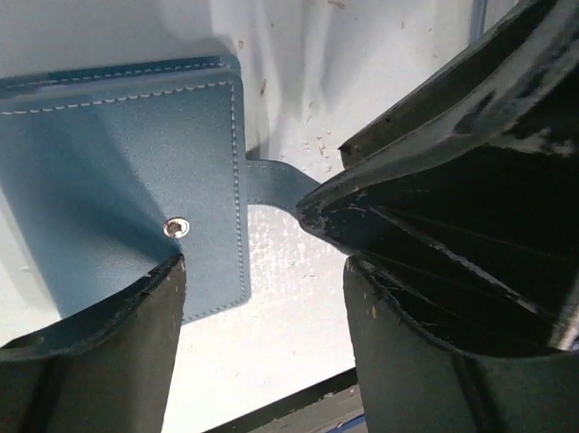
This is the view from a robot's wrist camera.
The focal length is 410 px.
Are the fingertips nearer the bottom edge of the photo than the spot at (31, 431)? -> No.
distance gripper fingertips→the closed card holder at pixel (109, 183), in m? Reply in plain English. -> The closed card holder at pixel (109, 183) lies roughly 0.060 meters from the fingertips.
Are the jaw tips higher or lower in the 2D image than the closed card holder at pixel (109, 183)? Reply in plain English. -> In the 2D image, the jaw tips appear lower than the closed card holder at pixel (109, 183).
